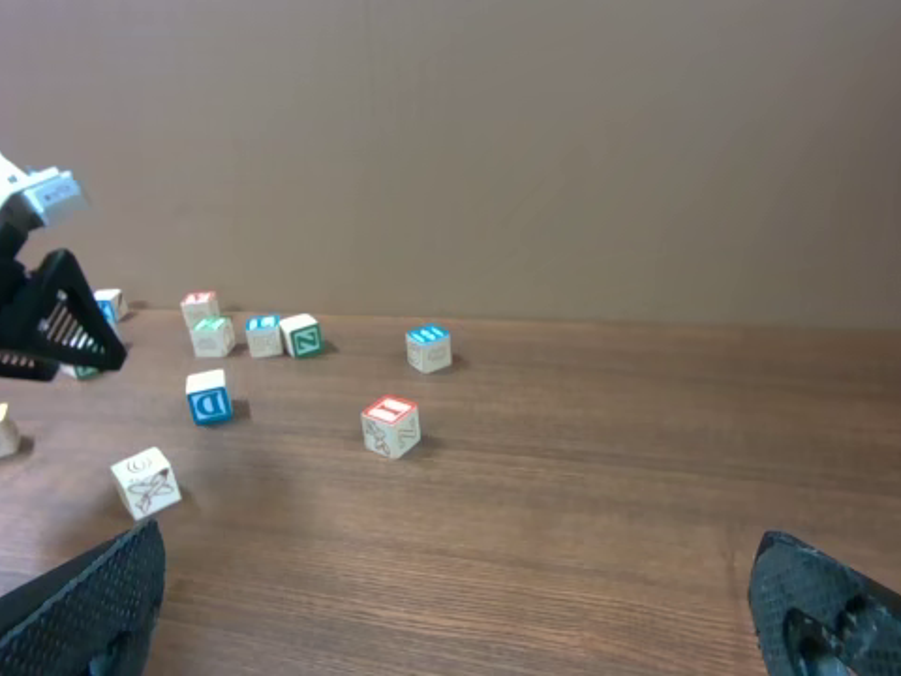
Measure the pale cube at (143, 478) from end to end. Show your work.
Real span: about 3.7 cm
Opposite edges: (134, 457), (158, 510)
Span in the image = sqrt((158 - 134)^2 + (510 - 457)^2) = 58 px
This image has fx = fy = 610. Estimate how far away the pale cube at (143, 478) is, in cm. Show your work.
Distance from the camera = focal length * real span / span in the image = 610 * 3.7 / 58 = 38.9 cm
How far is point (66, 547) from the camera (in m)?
0.362
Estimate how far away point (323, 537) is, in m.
0.356
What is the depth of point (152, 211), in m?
0.667
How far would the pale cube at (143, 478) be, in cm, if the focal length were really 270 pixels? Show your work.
Distance from the camera = focal length * real span / span in the image = 270 * 3.7 / 58 = 17.2 cm
